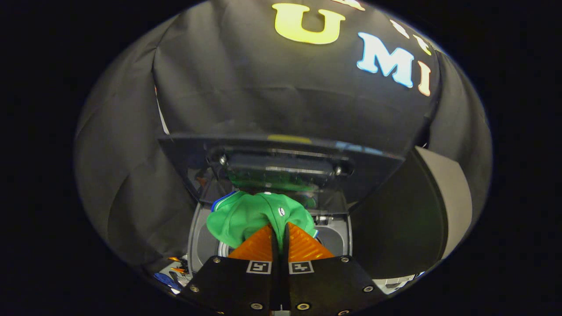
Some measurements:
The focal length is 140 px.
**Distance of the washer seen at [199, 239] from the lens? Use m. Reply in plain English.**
It's roughly 0.250 m from the lens.

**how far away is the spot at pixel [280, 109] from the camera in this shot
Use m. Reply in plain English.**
The spot at pixel [280, 109] sits about 0.598 m away.

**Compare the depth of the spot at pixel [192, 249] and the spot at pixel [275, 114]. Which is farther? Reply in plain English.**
The spot at pixel [275, 114] is deeper.

